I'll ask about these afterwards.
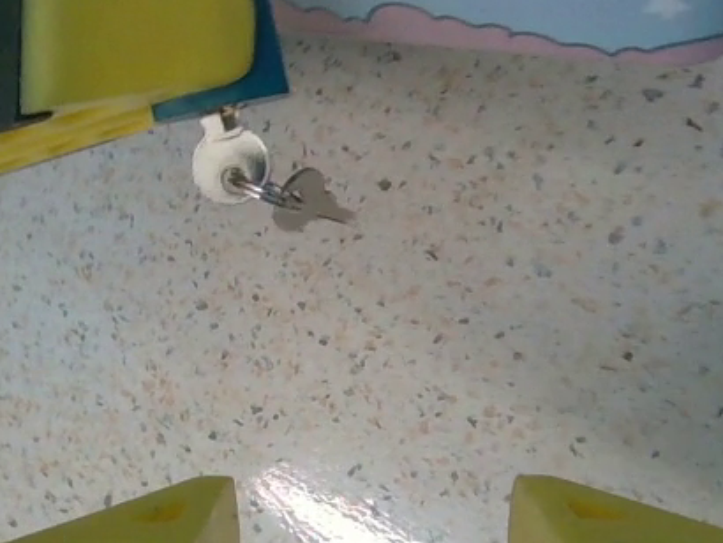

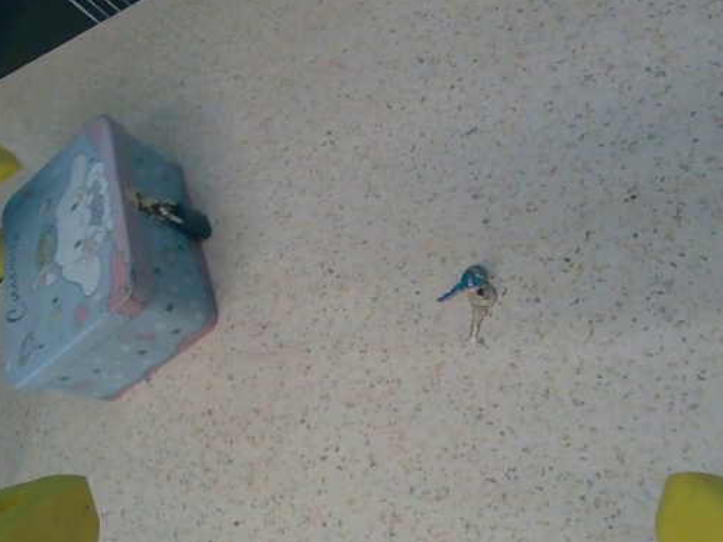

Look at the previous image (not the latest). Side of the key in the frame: left.
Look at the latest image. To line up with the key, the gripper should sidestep right.
